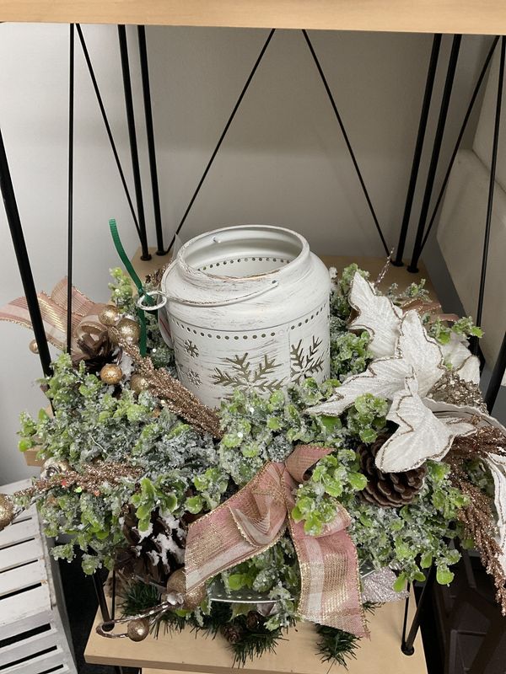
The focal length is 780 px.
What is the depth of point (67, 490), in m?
0.732
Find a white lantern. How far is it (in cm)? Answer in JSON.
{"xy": [247, 311], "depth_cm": 69.9}
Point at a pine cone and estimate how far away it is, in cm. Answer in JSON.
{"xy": [151, 548], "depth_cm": 70.1}
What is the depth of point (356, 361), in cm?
81.4
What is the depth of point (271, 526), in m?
0.664
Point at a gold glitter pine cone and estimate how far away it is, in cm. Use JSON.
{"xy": [387, 481], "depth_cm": 67.5}
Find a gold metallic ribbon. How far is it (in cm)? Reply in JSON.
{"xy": [267, 527], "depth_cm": 66.2}
